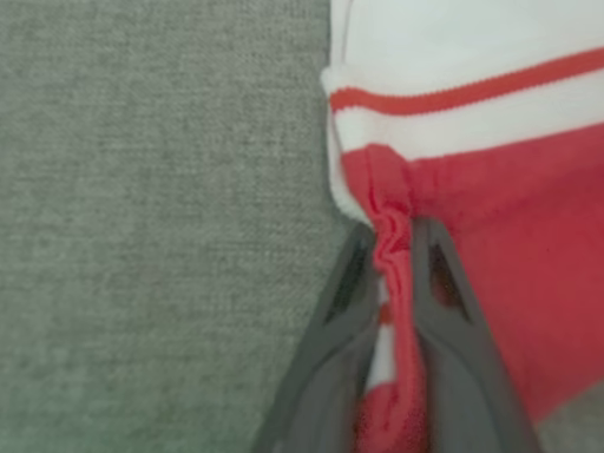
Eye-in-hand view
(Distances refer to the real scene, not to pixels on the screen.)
The estimated distance from the spot at pixel column 143, row 179 to the spot at pixel column 445, row 117 is 6 centimetres.
Along the camera's viewing axis, the spot at pixel column 496, row 104 is 10 centimetres out.
The range from the camera to the spot at pixel column 17, row 120 is 11 centimetres.
The spot at pixel column 592, row 152 lies at roughly 10 centimetres from the camera.
In the real scene, the spot at pixel column 31, row 172 and the spot at pixel column 450, row 143 are separated by 7 centimetres, point to point.
In the real scene, the spot at pixel column 17, row 120 and the spot at pixel column 496, row 104 are separated by 9 centimetres, point to point.
The camera depth at the spot at pixel column 450, row 143 is 10 centimetres.
